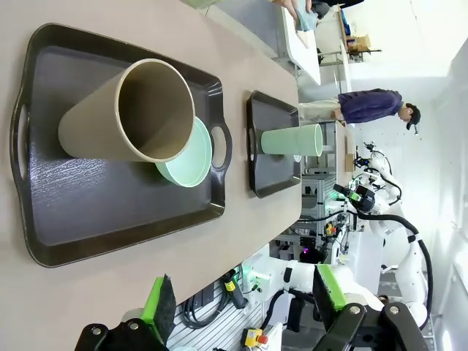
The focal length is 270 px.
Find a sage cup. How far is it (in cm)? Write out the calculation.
Pixel: (291, 139)
Opposite edges: (290, 128), (293, 155)
Span in the image = sqrt((293 - 290)**2 + (155 - 128)**2) = 27 px
Real span ~ 7.3 cm
Depth = focal length * real span / span in the image = 270 * 7.3 / 27 = 73.0 cm
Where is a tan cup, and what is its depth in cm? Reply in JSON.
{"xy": [127, 111], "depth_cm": 28.3}
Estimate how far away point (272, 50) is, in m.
3.08
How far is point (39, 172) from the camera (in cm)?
25.0
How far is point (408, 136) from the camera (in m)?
3.89
